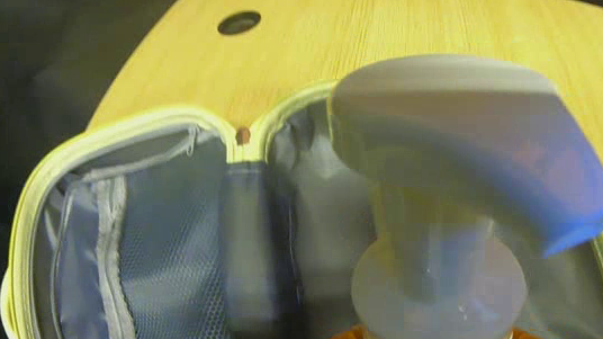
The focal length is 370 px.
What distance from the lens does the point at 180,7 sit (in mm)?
510

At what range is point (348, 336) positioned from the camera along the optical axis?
0.129m

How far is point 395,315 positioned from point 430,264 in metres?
0.026

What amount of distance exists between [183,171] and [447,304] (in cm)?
24.7

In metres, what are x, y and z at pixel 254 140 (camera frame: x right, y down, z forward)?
(-0.033, -0.022, 0.245)

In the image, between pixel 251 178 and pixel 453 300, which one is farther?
pixel 251 178

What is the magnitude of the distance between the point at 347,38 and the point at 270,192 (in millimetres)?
256

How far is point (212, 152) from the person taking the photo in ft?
0.890

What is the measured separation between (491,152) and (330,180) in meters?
0.220

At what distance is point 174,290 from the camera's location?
0.794 ft

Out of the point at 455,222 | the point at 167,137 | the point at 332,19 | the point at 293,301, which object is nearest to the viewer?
the point at 455,222

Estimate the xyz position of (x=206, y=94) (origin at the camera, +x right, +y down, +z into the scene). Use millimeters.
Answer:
(-110, -91, 383)

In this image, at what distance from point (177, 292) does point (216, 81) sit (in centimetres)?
25.3

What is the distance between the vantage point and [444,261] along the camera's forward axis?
6.8 centimetres

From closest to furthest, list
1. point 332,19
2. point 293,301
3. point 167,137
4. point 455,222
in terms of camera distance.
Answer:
point 455,222
point 293,301
point 167,137
point 332,19

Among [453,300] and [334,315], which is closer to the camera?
[453,300]

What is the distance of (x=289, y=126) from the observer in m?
0.269

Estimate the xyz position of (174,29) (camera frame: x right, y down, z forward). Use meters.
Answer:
(-0.204, -0.222, 0.474)

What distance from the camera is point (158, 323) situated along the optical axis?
231 mm

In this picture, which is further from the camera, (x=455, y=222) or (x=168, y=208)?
(x=168, y=208)

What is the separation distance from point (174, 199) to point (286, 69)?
19.7cm

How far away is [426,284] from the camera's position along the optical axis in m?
0.075

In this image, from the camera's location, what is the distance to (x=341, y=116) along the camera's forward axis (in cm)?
6.1
